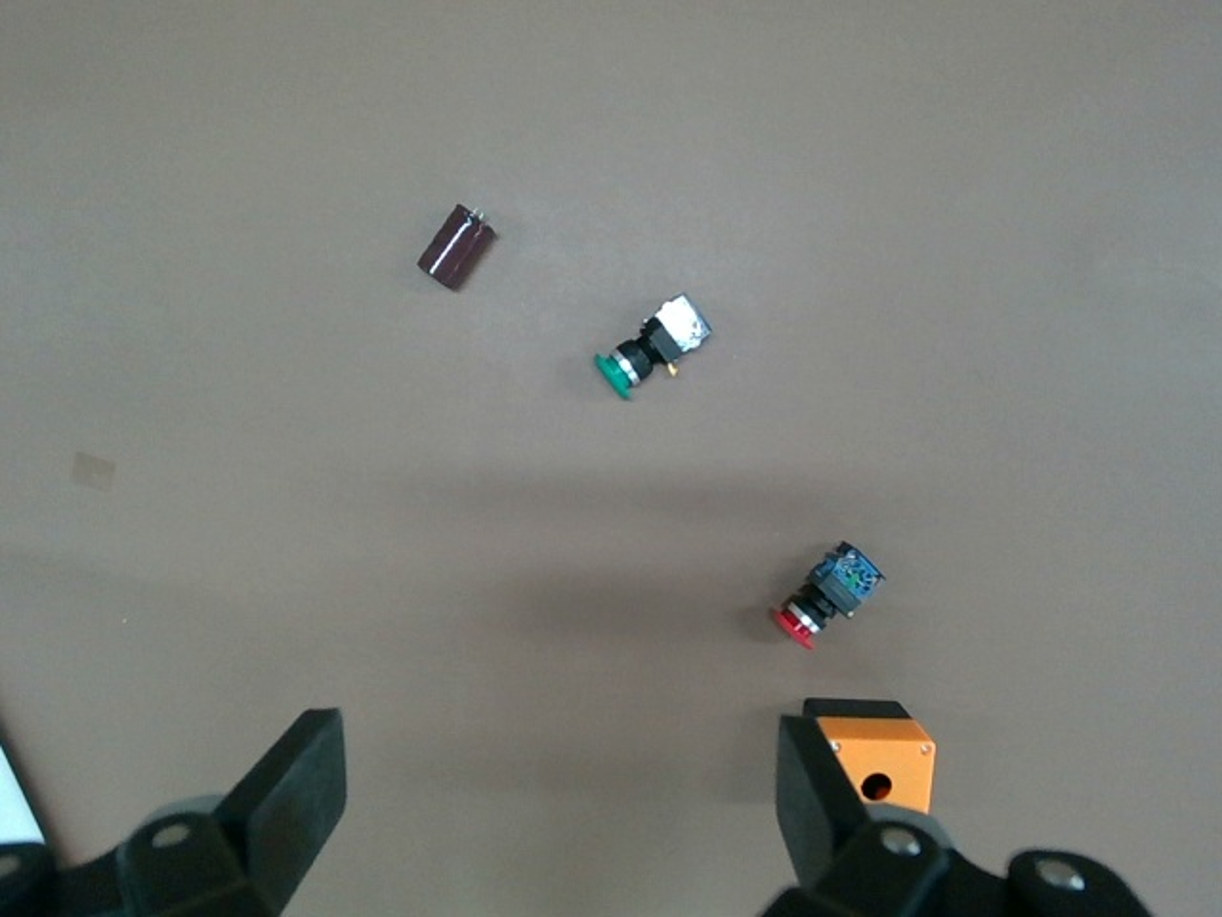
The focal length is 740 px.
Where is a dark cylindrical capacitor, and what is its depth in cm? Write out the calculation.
Location: (461, 243)
Opposite edges: (436, 277), (480, 214)
Span in pixels = √((480 - 436)² + (277 - 214)²) = 77 px
True span ≈ 5.2 cm
Distance from the camera = focal length × true span / span in pixels = 740 × 5.2 / 77 = 50.0 cm
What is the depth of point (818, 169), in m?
0.516
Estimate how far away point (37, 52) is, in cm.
50.5
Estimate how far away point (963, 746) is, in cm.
57.6
